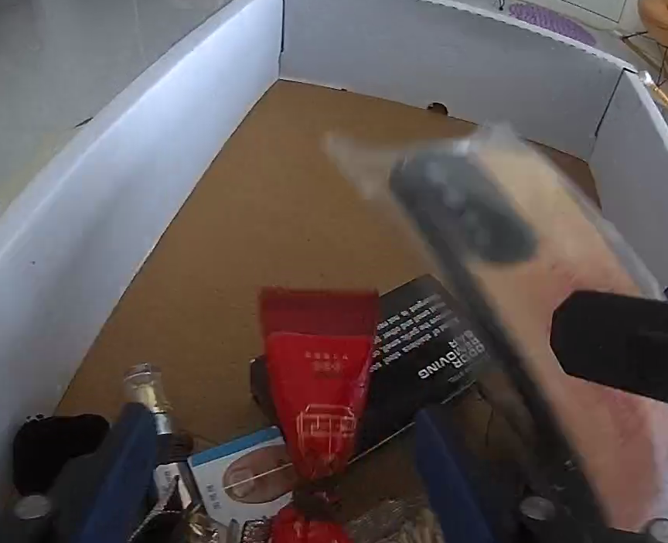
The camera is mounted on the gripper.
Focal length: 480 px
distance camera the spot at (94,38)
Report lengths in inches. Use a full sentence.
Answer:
The spot at (94,38) has a depth from the camera of 68.2 inches.
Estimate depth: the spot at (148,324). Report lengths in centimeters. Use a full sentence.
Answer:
In camera coordinates, the spot at (148,324) has a depth of 23.0 centimeters.
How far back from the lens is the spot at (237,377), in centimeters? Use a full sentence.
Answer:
Seen from the camera, the spot at (237,377) lies at a depth of 21.6 centimeters.
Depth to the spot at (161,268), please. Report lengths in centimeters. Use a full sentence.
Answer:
The z-distance from the camera to the spot at (161,268) is 25.4 centimeters.
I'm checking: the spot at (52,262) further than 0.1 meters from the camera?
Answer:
Yes.
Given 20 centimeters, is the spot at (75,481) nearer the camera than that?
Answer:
Yes.
